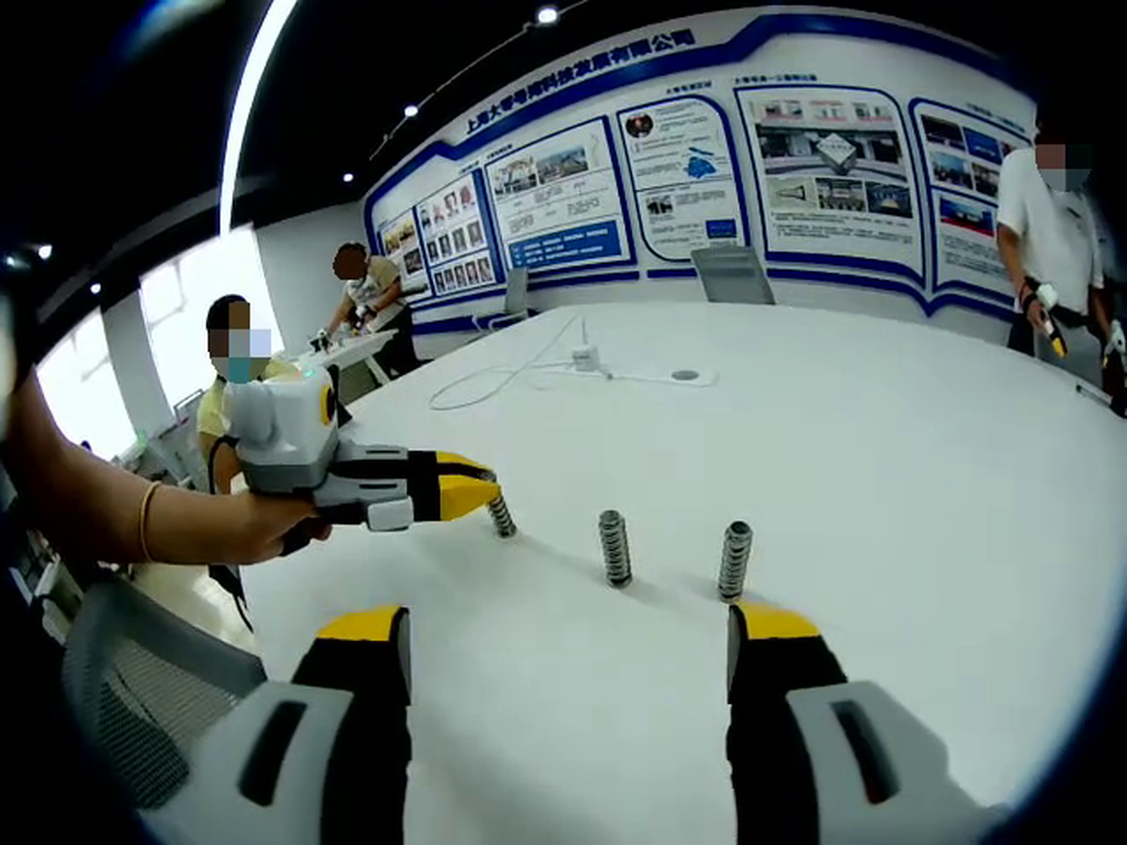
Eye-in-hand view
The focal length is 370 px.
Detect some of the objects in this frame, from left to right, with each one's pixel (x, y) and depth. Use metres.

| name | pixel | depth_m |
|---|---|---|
| gray mesh chair | [515, 307] | 2.683 |
| gray mesh chair | [728, 273] | 1.311 |

